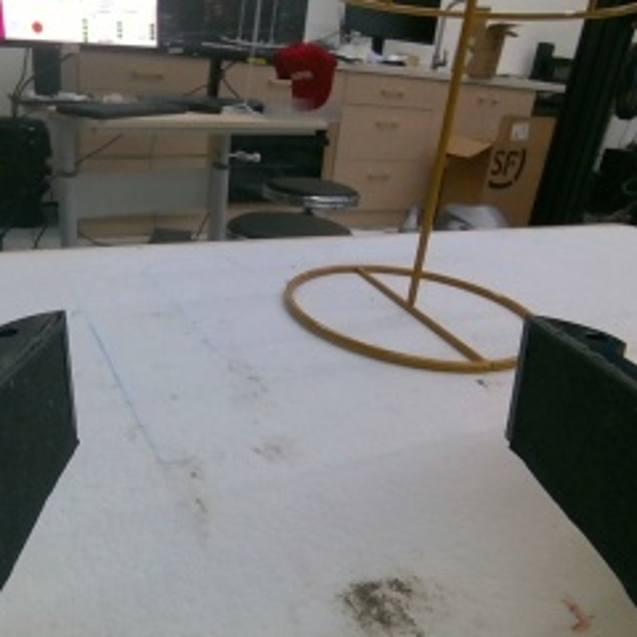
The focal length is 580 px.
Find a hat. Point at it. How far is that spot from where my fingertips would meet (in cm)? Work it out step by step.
Where the fingertips would meet: at (285, 356), depth ≈ 11.4 cm
Hat: at (303, 59), depth ≈ 167.9 cm
Ahead = object depth − fingertip depth = 167.9 − 11.4 = 156.5 cm
Right of the fingertips ≈ 18.7 cm
Down from the fingertips ≈ -76.4 cm
Total distance = √(ahead² + right² + down²) = √(156.5² + 18.7² + (-76.4)²) = 175.2 cm
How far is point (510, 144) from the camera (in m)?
2.67
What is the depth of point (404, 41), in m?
2.83
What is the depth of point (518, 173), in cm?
274.2
